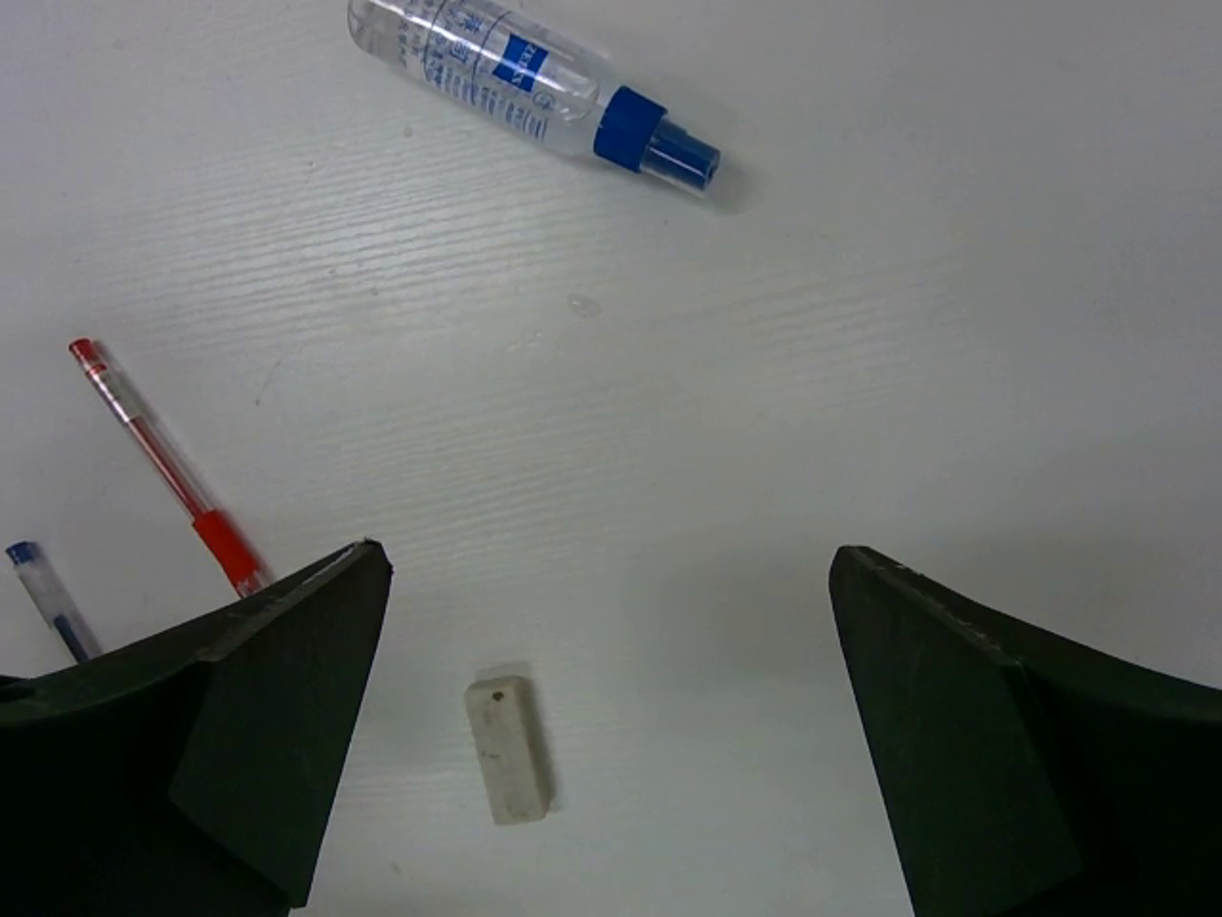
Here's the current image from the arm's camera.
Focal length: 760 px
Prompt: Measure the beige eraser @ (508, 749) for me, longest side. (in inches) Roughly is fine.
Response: 2

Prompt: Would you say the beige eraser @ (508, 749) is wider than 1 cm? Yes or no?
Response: Yes.

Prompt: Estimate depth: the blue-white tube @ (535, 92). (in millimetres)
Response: 231

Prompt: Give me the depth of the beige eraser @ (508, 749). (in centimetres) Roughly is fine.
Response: 28

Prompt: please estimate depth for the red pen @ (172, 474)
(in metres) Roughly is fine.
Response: 0.29

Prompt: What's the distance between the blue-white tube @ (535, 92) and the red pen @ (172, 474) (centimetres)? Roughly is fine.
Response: 20

